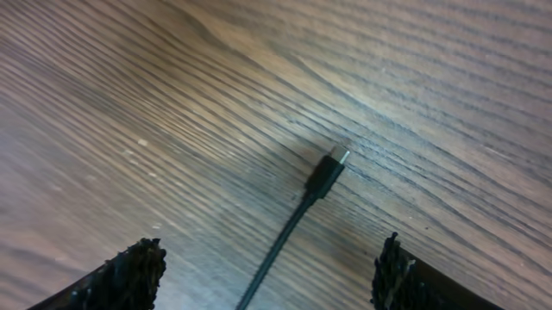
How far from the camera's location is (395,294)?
8.4 centimetres

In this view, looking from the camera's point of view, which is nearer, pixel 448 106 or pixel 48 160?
pixel 448 106

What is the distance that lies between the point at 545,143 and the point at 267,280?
0.152 meters

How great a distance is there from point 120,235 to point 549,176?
224 mm

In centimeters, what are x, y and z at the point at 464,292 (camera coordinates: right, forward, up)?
(4.2, 6.1, -3.1)

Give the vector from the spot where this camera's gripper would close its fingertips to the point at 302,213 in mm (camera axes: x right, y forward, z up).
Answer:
(15, 52, 3)

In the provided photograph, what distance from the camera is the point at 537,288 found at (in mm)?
129

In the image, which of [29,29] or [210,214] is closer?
[210,214]

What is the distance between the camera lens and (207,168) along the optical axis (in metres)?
0.155

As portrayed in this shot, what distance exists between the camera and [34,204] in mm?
169

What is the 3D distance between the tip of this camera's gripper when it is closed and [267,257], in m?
0.056

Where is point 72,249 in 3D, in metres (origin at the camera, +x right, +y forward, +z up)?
(-0.118, 0.163, -0.056)

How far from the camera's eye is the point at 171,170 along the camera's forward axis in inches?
6.23

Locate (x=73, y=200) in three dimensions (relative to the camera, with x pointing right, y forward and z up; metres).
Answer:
(-0.119, 0.165, -0.028)

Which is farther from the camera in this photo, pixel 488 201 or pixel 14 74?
pixel 14 74

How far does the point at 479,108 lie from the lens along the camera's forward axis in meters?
0.139

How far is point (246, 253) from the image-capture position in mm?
149

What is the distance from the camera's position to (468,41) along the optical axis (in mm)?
142

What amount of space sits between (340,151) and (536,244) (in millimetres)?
100

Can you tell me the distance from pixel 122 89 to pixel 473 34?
195 millimetres

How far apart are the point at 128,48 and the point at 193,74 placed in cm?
4.6

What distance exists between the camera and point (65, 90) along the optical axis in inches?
6.77

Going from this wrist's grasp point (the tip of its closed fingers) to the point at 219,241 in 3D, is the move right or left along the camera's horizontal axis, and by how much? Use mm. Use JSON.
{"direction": "left", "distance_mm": 29}

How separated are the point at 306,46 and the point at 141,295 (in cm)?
13.6

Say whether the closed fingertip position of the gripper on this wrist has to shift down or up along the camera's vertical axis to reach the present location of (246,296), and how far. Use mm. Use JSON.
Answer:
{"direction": "down", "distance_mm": 41}
